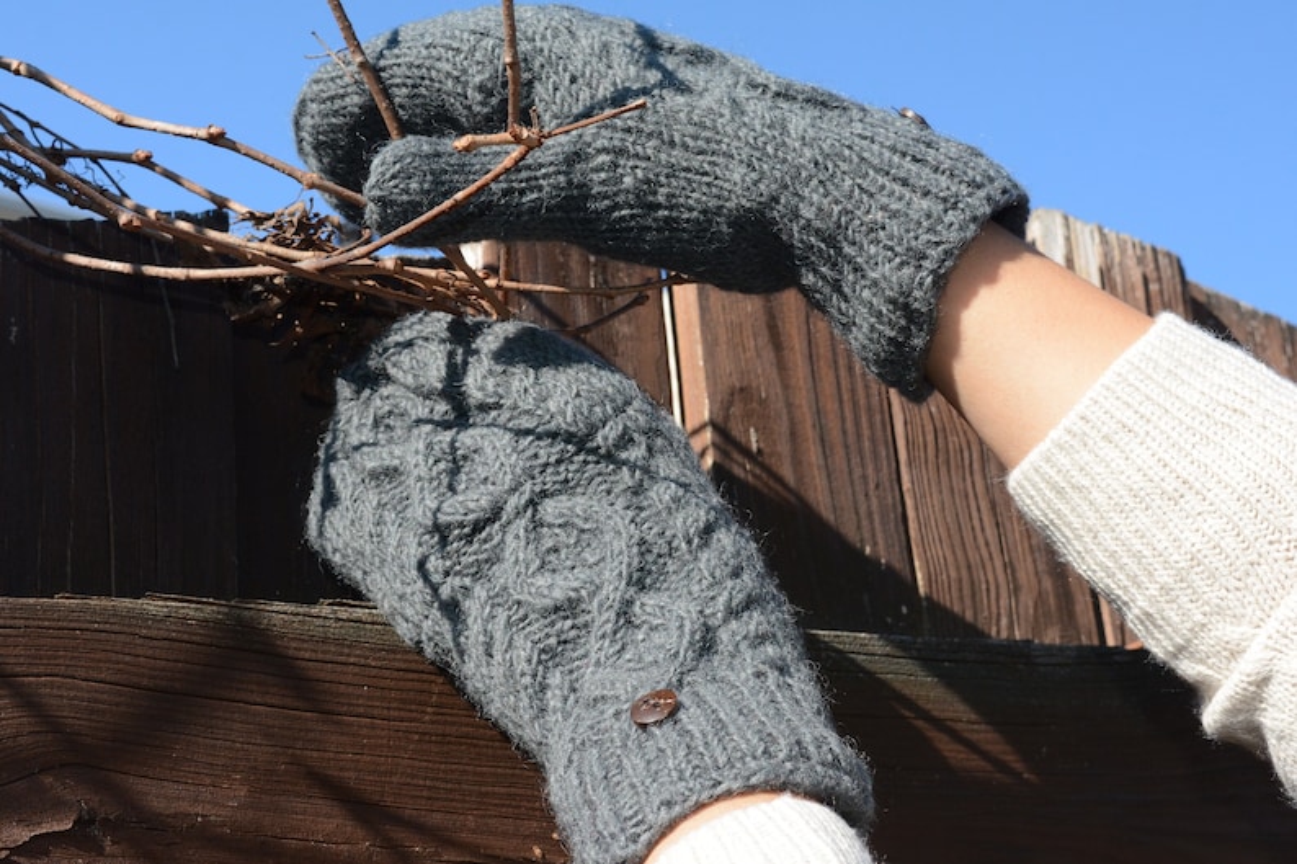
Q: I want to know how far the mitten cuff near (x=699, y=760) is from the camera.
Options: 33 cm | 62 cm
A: 62 cm
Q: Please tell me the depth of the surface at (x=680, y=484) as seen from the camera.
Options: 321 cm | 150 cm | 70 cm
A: 70 cm
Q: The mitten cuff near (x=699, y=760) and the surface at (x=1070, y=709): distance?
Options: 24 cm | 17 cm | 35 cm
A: 24 cm
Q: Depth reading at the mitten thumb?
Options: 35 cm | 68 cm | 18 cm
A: 68 cm
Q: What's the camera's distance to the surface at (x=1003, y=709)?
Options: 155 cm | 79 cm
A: 79 cm
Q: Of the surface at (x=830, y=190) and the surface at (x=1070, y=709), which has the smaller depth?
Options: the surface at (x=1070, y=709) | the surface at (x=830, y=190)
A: the surface at (x=830, y=190)
